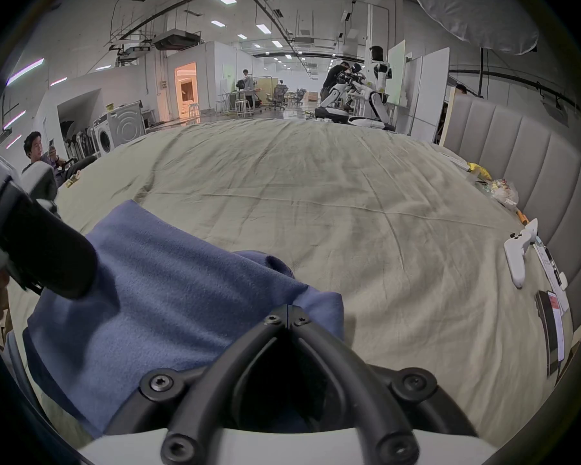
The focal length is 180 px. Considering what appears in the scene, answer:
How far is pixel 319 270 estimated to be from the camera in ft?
0.505

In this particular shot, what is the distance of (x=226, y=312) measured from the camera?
10.7cm

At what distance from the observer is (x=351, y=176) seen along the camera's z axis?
0.296m

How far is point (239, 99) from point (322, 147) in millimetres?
5745

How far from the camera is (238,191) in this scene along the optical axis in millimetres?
245

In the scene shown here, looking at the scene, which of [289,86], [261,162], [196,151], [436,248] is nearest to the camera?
[436,248]

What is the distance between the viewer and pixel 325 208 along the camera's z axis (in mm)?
221

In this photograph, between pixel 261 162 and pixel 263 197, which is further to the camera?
pixel 261 162

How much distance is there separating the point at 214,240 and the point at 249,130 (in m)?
0.546

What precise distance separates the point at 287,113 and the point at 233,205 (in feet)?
17.757

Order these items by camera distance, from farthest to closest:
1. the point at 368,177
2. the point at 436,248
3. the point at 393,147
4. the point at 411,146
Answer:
1. the point at 411,146
2. the point at 393,147
3. the point at 368,177
4. the point at 436,248

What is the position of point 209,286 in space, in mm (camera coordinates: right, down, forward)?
(-54, 36, 111)

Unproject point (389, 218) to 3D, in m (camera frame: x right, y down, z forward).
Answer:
(0.127, -0.018, 0.213)

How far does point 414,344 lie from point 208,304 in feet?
0.500

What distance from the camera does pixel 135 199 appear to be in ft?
0.744

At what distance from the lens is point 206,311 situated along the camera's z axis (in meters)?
0.104

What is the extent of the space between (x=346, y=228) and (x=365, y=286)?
0.242 ft

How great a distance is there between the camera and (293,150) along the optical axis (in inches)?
15.19

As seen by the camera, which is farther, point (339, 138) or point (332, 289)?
point (339, 138)

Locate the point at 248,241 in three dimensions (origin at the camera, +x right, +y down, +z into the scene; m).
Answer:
(-0.041, 0.008, 0.175)

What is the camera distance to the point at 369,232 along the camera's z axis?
0.192 metres

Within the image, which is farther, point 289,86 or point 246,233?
point 289,86

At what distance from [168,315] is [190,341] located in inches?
0.88
